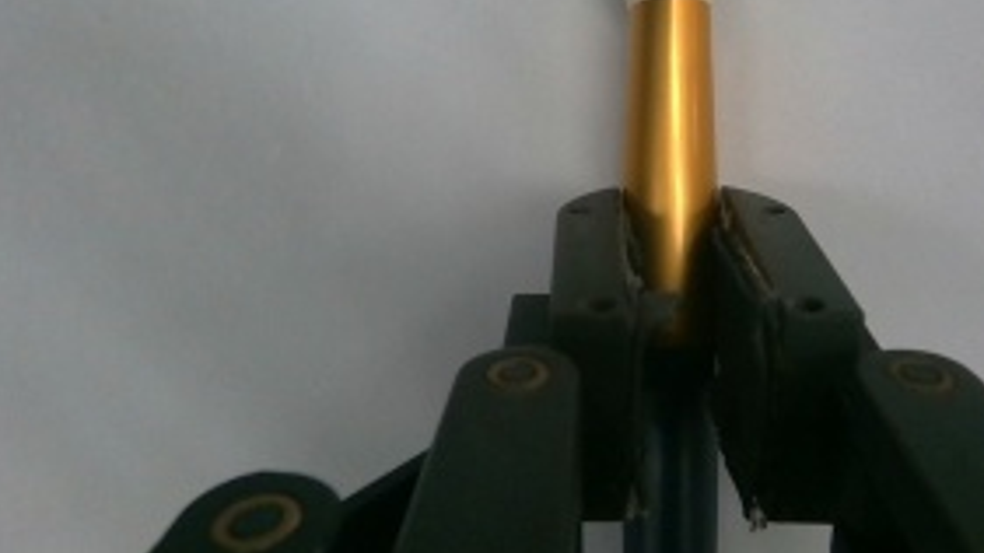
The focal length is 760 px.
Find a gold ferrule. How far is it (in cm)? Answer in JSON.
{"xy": [670, 103], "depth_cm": 8.9}
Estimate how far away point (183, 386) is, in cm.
11.3
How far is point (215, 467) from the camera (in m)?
0.112
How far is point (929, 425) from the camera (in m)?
0.063
